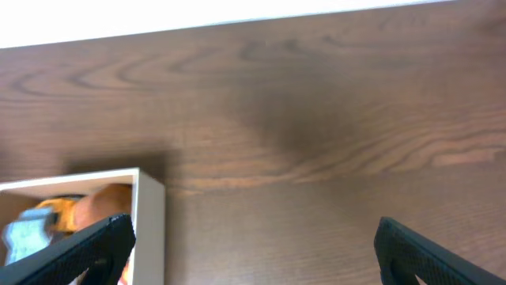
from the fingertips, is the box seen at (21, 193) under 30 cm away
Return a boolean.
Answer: false
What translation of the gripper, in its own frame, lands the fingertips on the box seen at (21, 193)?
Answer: left 30.6 cm; down 13.3 cm; forward 20.5 cm
